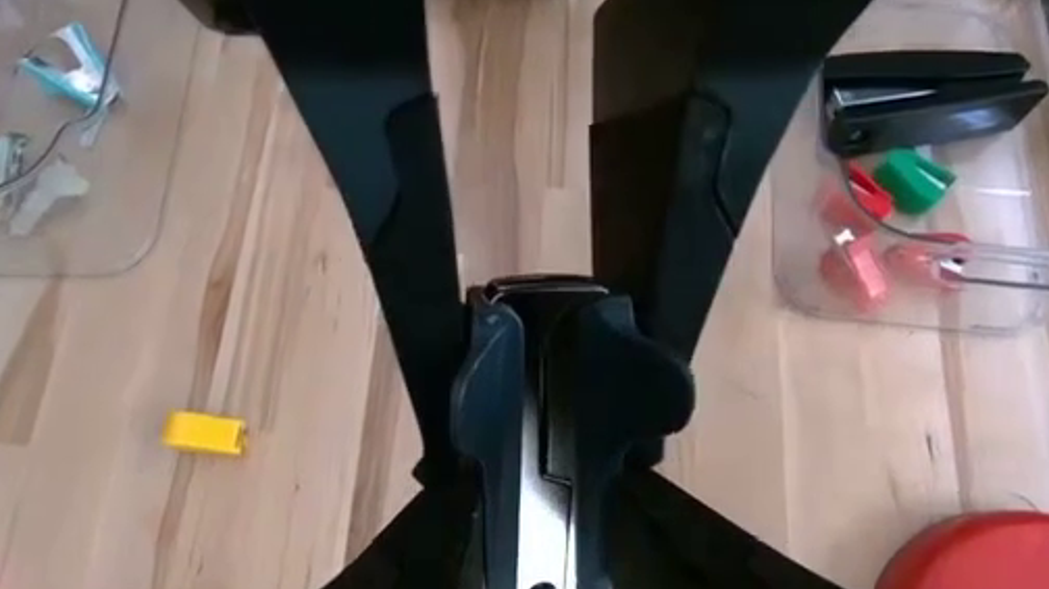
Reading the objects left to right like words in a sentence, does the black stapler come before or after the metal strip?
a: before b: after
b: after
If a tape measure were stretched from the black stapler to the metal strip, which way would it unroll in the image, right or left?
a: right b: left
b: left
